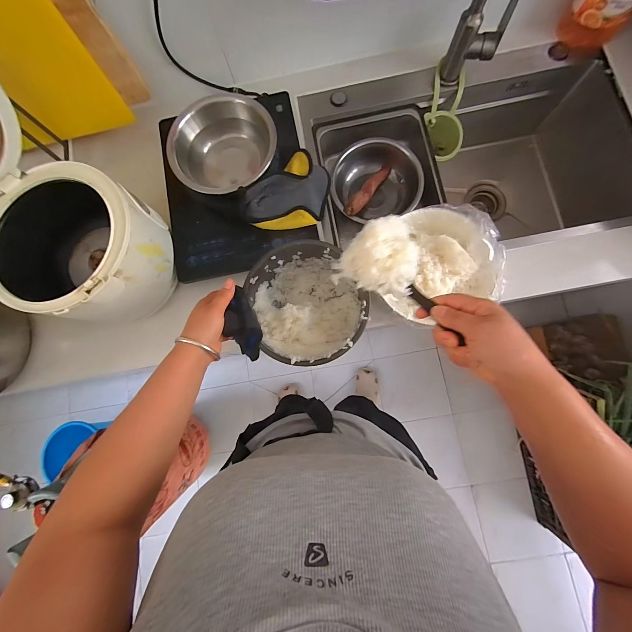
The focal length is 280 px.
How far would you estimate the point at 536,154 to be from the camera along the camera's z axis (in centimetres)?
77.2

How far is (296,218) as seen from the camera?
53.0 centimetres

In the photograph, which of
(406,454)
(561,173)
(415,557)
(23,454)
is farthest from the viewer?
(23,454)

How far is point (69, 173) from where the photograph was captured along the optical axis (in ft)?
1.526

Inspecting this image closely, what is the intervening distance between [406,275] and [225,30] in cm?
64.4

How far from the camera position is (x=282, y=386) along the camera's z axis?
1343mm

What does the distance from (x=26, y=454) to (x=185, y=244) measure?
1.500 m

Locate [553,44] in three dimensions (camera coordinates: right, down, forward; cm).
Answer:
(52.4, -59.9, 62.8)

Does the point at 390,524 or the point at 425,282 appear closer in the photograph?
the point at 390,524

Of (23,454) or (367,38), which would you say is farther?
(23,454)

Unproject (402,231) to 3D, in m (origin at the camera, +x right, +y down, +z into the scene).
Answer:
(0.110, -0.107, 0.358)

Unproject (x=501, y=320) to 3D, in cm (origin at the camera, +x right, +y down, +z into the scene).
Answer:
(19.1, 0.4, 29.2)

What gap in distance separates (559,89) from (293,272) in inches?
31.15

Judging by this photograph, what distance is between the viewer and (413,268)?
1.135 feet

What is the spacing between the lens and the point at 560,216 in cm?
76.2

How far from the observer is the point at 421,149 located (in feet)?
2.091

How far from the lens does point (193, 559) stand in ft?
0.663

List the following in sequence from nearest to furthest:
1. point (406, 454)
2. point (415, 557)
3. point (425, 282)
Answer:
1. point (415, 557)
2. point (406, 454)
3. point (425, 282)

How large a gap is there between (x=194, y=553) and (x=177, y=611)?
0.033 meters

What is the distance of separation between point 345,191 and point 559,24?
1.886ft

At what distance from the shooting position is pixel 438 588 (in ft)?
0.610

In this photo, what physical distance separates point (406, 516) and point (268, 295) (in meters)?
0.429

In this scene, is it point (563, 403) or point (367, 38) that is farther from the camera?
point (367, 38)
